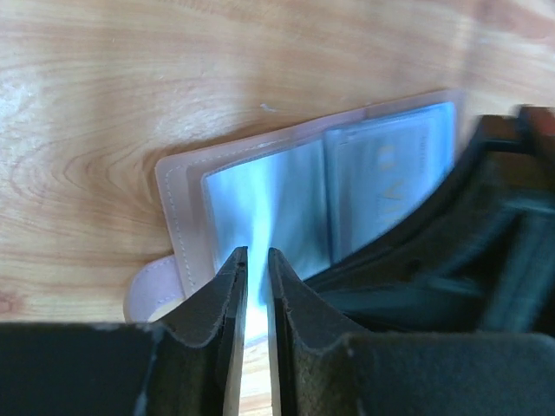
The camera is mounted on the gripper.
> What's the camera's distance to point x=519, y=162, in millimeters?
97 mm.
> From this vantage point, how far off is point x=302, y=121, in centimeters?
16.5 cm.
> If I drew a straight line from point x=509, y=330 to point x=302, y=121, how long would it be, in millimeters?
108 mm.
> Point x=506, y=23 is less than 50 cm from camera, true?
Yes.
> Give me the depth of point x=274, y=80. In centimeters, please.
15.4 cm.
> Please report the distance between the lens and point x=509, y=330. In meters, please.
0.107 m.
